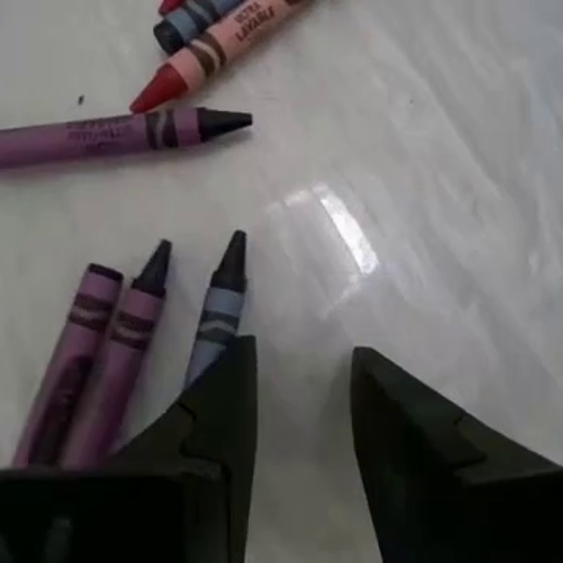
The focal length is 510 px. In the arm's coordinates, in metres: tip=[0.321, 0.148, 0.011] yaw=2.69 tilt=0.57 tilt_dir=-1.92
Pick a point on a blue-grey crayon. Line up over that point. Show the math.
Blue-grey crayon: at (213, 319)
Where the gripper would land: (307, 369)
Gap right in the image ~ -0.019 m
Gap up in the image ~ 0.010 m
Image right, in the arm's axes = (cos(yaw), sin(yaw)) = (cos(2.69), sin(2.69)) = (-0.900, 0.436)
Image up, in the arm's axes = (-sin(yaw), cos(yaw)) = (-0.436, -0.900)
Move = gap right * image right + gap up * image up = -0.019 * (-0.900, 0.436) + 0.010 * (-0.436, -0.900) = (0.013, -0.017) m
Goal = tip + move = (0.321, 0.148) + (0.013, -0.017) = (0.334, 0.131) m
Distance to move = sqrt(0.013**2 + (-0.017)**2) = 0.021 m
Lined up already (within 0.02 m)? 0.021 >= 0.02, so no
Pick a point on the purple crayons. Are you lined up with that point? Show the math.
Purple crayons: at (105, 352)
Where the gripper would land: (307, 369)
Gap right in the image ~ -0.041 m
Gap up in the image ~ 0.004 m
Image right, in the arm's axes = (cos(yaw), sin(yaw)) = (cos(2.69), sin(2.69)) = (-0.900, 0.436)
Image up, in the arm's axes = (-sin(yaw), cos(yaw)) = (-0.436, -0.900)
Move = gap right * image right + gap up * image up = -0.041 * (-0.900, 0.436) + 0.004 * (-0.436, -0.900) = (0.035, -0.021) m
Goal = tip + move = (0.321, 0.148) + (0.035, -0.021) = (0.356, 0.127) m
Distance to move = sqrt(0.035**2 + (-0.021)**2) = 0.041 m
Lined up (within 0.02 m)? 0.041 >= 0.02, so no
